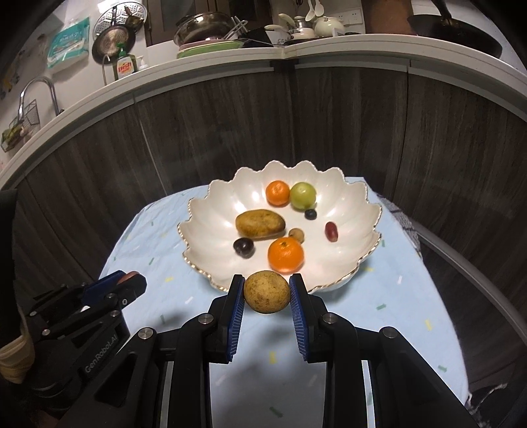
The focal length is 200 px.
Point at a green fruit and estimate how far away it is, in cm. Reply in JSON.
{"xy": [302, 195], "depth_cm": 33.4}
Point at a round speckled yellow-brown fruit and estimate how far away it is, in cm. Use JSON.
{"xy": [266, 290], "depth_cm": 10.0}
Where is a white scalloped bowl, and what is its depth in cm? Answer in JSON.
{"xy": [209, 233], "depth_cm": 31.6}
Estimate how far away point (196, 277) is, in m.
0.284
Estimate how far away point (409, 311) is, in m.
0.190
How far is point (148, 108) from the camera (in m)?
0.375
